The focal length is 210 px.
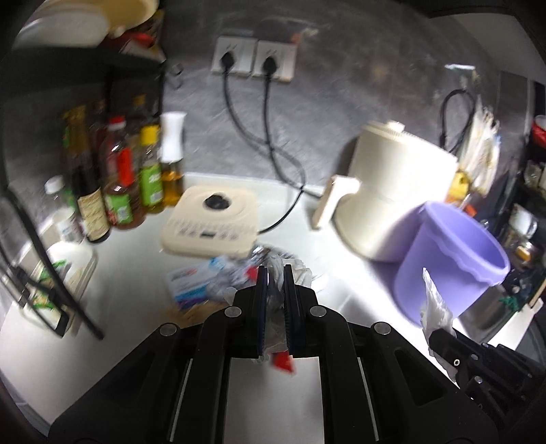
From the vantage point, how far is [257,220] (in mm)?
409

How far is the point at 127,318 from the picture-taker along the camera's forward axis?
0.21 m

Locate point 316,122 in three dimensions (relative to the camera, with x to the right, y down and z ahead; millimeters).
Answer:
(103, -229, 453)

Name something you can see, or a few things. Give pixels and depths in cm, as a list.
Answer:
- bottles (119, 178): 30.3 cm
- white bench (137, 273): 27.5 cm

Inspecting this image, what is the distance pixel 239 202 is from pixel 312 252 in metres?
0.19

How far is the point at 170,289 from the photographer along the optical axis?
240 mm

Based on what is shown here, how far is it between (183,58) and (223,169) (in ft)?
0.97

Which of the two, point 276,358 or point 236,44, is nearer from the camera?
point 276,358

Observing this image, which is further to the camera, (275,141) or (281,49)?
(275,141)

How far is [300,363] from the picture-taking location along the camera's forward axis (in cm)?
20.9

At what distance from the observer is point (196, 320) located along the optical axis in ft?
0.62

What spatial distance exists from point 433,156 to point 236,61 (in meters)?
0.43

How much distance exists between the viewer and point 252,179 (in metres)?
0.52

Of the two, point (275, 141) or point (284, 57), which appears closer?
point (284, 57)

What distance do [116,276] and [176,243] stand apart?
0.12 metres

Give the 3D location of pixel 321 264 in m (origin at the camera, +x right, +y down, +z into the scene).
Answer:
(0.090, 0.083, 0.372)

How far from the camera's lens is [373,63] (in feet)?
1.20

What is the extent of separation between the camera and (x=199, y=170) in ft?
1.62
